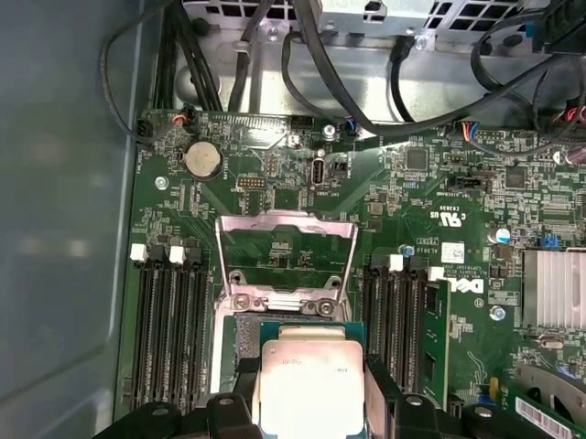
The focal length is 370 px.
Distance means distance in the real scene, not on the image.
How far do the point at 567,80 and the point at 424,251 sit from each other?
13.3 cm

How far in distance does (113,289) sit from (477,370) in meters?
0.206

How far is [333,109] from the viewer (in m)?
0.226

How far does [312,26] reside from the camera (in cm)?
14.5

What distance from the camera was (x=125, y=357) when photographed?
0.199 m

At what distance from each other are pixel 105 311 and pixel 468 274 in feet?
0.655

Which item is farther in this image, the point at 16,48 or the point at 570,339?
the point at 570,339

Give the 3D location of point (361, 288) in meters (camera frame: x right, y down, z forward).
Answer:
(0.039, 0.037, 0.204)

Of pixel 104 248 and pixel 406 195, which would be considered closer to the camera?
pixel 104 248

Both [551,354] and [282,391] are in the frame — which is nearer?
[282,391]

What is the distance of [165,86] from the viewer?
0.227 metres

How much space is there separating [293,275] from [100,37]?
0.153 meters

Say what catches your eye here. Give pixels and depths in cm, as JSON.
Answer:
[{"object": "cpu cover", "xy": [286, 222], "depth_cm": 15.5}]

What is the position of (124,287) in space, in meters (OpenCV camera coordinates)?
(-0.093, 0.036, 0.203)

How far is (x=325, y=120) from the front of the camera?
0.696 feet

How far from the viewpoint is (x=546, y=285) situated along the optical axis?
198mm

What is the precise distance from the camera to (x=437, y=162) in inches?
8.28

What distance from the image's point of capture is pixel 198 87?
22.3 centimetres
